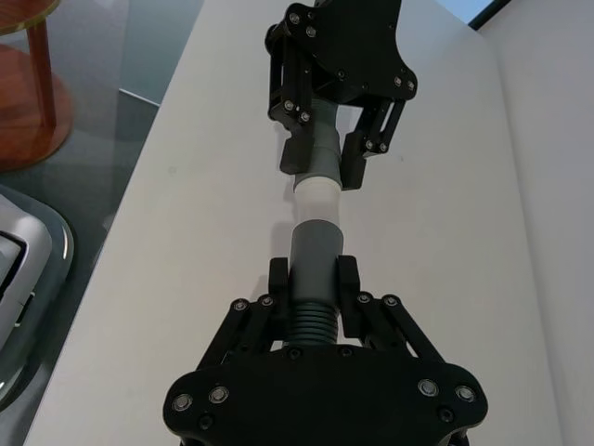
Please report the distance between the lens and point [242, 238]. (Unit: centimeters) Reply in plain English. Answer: The distance between the lens and point [242, 238] is 30.3 cm.
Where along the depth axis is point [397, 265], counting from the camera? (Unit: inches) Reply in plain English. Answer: Point [397, 265] appears at a camera distance of 14.5 in.
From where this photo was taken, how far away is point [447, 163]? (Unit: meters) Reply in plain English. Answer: The range from the camera to point [447, 163] is 0.450 m.
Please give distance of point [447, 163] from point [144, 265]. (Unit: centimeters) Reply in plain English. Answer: Measured in 3D, the distance from point [447, 163] to point [144, 265] is 36.5 cm.
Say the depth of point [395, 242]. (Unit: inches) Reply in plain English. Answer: From the viewpoint of this photo, point [395, 242] is 14.8 in away.
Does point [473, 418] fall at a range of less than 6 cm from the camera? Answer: No
